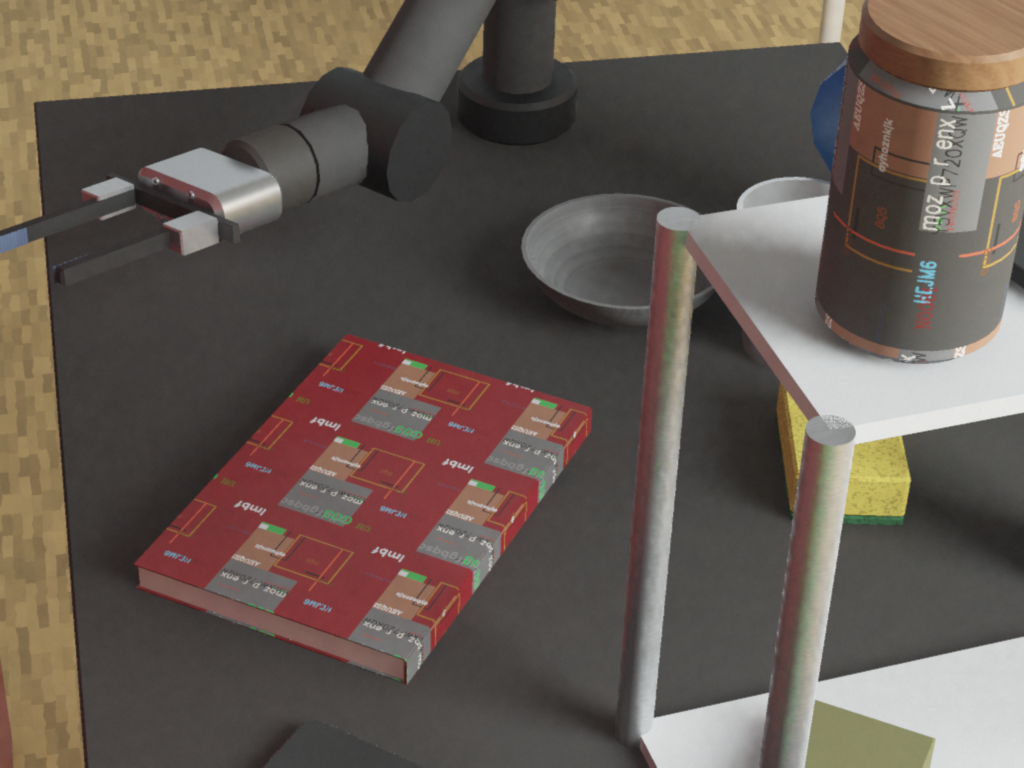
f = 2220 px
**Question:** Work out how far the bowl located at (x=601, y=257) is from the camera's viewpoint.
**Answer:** 1.51 m

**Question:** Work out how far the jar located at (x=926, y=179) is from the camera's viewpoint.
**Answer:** 0.83 m

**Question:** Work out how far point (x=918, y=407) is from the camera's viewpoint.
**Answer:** 0.86 m

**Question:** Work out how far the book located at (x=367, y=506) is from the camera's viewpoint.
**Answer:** 1.27 m

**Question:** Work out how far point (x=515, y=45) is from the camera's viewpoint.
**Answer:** 1.60 m

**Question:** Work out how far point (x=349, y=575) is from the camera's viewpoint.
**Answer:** 1.22 m

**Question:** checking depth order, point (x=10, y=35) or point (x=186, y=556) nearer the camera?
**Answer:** Point (x=186, y=556)

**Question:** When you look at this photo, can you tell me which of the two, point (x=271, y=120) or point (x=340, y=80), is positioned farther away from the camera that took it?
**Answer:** Point (x=271, y=120)

